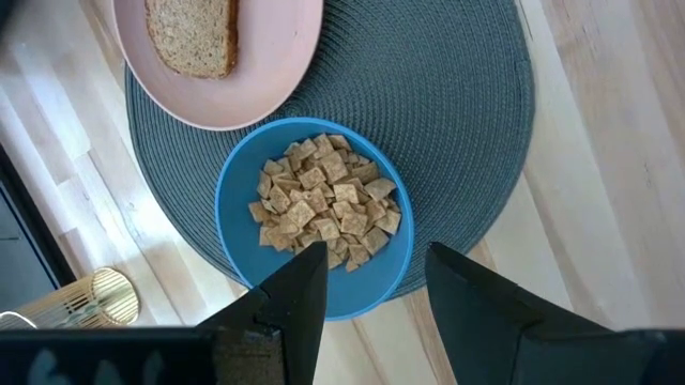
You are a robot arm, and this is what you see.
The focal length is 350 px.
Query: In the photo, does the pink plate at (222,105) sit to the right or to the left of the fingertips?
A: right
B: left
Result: B
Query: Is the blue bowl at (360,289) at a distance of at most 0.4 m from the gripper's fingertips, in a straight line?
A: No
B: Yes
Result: B
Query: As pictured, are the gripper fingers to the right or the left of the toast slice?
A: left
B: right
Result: B
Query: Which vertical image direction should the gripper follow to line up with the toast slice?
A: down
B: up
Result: B
